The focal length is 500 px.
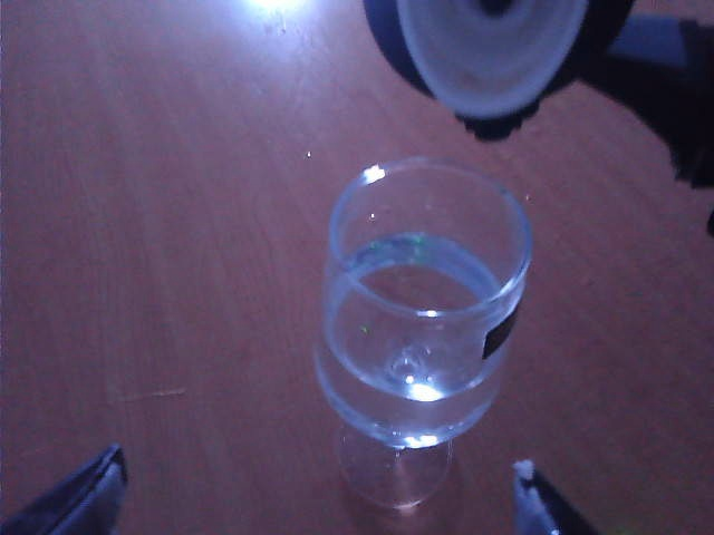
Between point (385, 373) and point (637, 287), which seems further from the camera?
point (637, 287)

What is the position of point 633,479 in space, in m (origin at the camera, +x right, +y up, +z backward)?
(0.164, -0.130, -0.314)

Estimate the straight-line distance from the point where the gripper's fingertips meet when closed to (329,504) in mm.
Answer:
239

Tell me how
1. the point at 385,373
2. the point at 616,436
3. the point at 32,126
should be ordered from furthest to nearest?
1. the point at 32,126
2. the point at 616,436
3. the point at 385,373

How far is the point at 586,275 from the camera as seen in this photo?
1.309 feet

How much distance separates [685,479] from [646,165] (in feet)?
0.910

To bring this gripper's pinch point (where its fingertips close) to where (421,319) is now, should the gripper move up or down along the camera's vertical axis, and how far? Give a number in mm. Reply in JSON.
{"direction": "up", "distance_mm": 24}

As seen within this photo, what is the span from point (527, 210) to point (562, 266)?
2.47 inches

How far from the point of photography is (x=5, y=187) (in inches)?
18.32

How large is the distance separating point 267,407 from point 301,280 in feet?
0.341

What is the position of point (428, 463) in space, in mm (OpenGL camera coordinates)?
(40, -123, -321)

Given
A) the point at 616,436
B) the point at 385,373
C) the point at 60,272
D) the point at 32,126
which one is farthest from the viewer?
the point at 32,126

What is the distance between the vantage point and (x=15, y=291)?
401 mm

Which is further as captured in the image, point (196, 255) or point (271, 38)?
point (271, 38)

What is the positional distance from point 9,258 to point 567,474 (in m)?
0.453

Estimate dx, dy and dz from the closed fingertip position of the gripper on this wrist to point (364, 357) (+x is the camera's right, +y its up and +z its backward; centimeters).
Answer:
(0.9, 0.9, -7.2)

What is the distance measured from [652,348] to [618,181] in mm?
165

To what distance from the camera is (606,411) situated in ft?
1.109

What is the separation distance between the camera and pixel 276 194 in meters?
0.454

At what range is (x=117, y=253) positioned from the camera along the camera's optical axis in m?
0.419

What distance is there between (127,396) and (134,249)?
0.130 meters

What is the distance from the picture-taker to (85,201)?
1.486 feet

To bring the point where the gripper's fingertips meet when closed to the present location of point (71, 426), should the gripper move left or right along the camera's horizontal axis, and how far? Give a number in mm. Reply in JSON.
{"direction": "left", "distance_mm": 187}

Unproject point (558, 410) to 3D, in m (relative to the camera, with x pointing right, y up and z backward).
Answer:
(0.128, -0.095, -0.339)

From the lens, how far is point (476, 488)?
1.025ft

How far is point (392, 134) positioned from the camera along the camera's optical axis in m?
0.496
